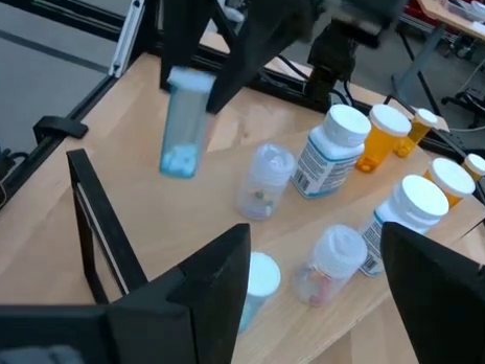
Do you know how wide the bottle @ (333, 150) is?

Approximately 4.8cm

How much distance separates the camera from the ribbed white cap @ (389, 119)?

Approximately 34.3cm

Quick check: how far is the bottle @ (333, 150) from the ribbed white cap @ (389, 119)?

Approximately 9.7cm

